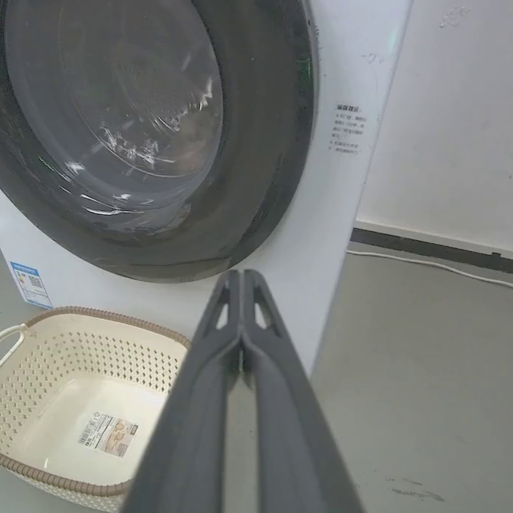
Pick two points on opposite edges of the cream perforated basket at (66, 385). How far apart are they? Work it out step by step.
True size ≈ 25.4 cm
Edges: (26, 480), (98, 310)
Size in the image = √((98 - 26)² + (480 - 310)²) = 185 px
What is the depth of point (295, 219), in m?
0.430
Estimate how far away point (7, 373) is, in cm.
53.7
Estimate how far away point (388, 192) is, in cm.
91.1
